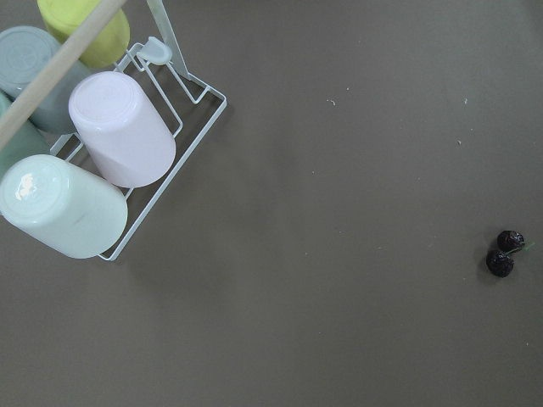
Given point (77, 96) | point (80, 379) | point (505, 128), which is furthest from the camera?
point (505, 128)

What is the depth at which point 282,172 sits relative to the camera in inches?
18.13

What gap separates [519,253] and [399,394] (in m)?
0.211

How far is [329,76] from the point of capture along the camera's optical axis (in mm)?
486

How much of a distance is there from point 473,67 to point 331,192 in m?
0.246

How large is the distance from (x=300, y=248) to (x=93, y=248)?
0.214 metres

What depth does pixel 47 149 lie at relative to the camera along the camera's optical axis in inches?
14.82

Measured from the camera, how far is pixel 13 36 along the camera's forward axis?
0.310 m

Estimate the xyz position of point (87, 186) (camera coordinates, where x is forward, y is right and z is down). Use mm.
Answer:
(305, -142, -15)

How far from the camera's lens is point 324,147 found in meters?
0.468

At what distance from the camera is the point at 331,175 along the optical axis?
0.461 meters

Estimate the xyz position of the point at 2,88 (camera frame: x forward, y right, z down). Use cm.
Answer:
(30.9, -21.3, -9.2)

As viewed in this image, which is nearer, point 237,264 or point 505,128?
point 237,264

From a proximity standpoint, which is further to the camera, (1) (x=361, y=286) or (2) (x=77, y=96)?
(1) (x=361, y=286)

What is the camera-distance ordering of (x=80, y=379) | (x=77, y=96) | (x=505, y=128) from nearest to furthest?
(x=77, y=96), (x=80, y=379), (x=505, y=128)

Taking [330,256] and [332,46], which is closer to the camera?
[330,256]

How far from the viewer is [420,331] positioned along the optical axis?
1.414ft

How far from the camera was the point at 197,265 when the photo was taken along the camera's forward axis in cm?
43.7

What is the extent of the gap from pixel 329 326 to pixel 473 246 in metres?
0.189

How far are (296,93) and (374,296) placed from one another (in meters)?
0.255

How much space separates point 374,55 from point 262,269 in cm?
29.8

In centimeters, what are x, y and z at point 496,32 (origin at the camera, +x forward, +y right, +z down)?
(50.5, 28.9, -22.3)

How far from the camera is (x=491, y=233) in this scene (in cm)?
45.5
